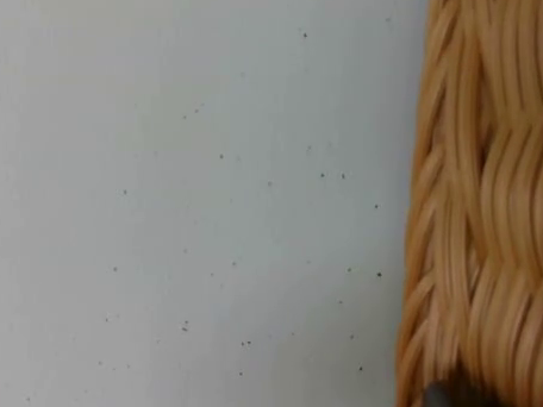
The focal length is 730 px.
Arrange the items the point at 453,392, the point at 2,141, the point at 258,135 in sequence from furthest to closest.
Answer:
1. the point at 258,135
2. the point at 2,141
3. the point at 453,392

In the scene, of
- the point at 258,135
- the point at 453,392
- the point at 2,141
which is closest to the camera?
the point at 453,392

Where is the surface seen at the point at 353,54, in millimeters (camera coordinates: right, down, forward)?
(21, -38, 188)

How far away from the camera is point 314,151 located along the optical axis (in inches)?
7.36

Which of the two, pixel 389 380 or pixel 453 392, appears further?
pixel 389 380

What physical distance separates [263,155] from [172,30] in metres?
0.04

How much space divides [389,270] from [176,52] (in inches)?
3.33

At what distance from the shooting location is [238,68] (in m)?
0.17

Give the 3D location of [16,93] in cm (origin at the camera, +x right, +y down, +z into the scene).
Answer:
(-5.2, -2.2, 14.7)

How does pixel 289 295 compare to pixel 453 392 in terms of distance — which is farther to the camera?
pixel 289 295

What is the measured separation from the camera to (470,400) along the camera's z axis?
0.11 m

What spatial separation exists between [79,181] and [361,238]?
78mm

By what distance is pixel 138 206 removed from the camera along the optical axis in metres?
0.17

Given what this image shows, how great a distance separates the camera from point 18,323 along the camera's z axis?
154mm

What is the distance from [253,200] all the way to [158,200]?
25 millimetres

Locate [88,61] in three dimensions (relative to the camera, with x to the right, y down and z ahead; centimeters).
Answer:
(-3.9, -3.0, 15.4)

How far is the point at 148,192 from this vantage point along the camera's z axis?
0.543ft

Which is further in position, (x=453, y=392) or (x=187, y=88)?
(x=187, y=88)

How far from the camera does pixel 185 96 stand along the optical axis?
167 mm

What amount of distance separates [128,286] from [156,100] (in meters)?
0.04

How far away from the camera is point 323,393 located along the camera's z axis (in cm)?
20.0

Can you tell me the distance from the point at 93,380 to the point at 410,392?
2.79 inches

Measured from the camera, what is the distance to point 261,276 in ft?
0.61
